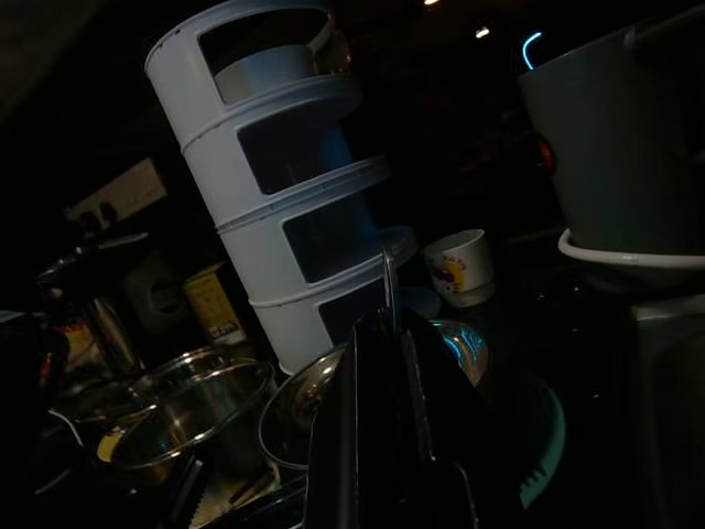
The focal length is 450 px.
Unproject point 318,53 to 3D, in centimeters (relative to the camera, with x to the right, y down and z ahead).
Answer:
(-4.3, -24.7, 53.9)

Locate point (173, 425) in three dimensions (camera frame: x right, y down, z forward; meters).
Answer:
(-0.183, 0.172, 0.446)

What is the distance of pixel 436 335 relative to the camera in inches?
3.54

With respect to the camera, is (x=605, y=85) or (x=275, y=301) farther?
(x=275, y=301)

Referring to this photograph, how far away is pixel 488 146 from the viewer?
23.01 inches

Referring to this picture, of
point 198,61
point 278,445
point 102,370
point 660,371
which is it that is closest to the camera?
point 278,445

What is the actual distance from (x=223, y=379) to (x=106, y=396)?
358 millimetres

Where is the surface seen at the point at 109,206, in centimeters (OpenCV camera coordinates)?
(-52.3, -10.6, 94.2)

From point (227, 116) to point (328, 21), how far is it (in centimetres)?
17.5

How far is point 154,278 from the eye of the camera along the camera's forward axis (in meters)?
0.748

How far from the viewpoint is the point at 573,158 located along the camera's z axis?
419mm

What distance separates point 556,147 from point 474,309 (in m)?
0.213

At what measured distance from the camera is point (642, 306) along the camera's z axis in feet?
1.414

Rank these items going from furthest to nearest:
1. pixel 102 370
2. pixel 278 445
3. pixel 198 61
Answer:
pixel 102 370 > pixel 198 61 > pixel 278 445

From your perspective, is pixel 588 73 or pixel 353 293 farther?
pixel 353 293

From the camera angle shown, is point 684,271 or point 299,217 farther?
point 299,217

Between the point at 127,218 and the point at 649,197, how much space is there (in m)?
0.915

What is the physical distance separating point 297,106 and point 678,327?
0.420 metres

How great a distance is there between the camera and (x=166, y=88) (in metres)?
0.480

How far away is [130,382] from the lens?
0.699m

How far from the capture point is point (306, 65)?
0.513 meters

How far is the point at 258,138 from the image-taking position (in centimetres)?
48.4

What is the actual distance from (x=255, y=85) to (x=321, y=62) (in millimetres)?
103
